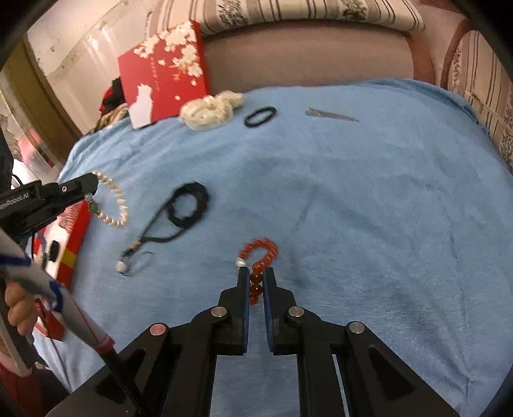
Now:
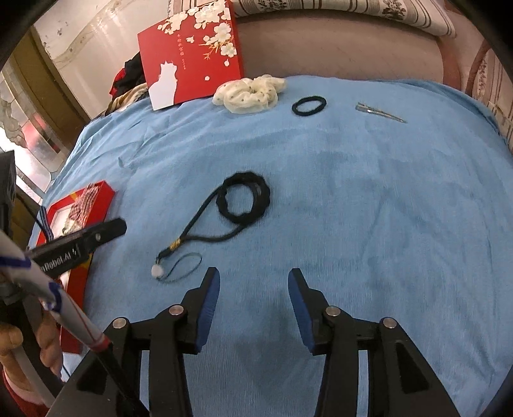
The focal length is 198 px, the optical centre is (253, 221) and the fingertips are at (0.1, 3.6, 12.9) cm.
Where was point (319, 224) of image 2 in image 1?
[248, 224]
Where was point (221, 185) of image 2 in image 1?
[172, 195]
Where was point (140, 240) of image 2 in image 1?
[112, 243]
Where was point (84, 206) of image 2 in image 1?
[72, 215]
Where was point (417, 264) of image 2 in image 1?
[347, 260]
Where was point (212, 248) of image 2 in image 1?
[161, 247]
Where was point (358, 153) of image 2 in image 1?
[294, 156]
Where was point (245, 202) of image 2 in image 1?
[188, 208]
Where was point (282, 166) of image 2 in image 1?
[223, 175]
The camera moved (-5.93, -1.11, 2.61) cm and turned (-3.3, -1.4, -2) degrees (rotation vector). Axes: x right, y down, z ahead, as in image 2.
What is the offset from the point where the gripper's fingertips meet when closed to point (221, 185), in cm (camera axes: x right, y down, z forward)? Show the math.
Match in image 1: (172, 195)
Lens distortion: too large to triangulate
Estimated depth: about 20.6 cm
Right of the camera: about -3.3 cm
Down from the camera: about -3.9 cm
From the fingertips = (right, down, depth) - fingertips = (-3.3, -3.9, 20.6) - (0.1, 3.6, 12.9) = (-3.4, -7.5, 7.7) cm
Would the fingertips close on that exact spot? no
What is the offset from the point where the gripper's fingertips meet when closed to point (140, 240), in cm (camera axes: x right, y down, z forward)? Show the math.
Match in image 1: (112, 243)
Lens distortion: too large to triangulate
Estimated depth: about 19.7 cm
Right of the camera: about -12.7 cm
Down from the camera: about 2.2 cm
From the fingertips = (right, down, depth) - fingertips = (-12.7, 2.2, 19.7) - (0.1, 3.6, 12.9) = (-12.8, -1.4, 6.8) cm
Would the fingertips close on that exact spot? no
